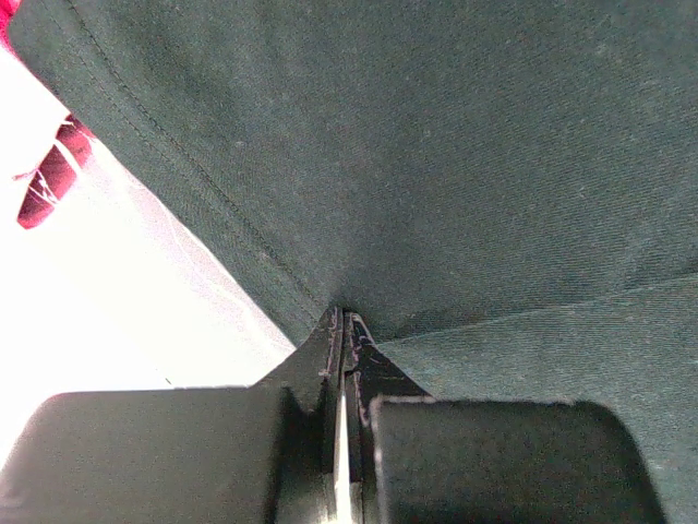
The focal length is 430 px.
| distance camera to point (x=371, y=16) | 0.089 m |
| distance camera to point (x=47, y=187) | 0.212 m |
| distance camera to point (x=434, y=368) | 0.145 m |
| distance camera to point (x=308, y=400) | 0.072 m |
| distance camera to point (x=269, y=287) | 0.158 m |
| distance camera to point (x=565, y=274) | 0.104 m |
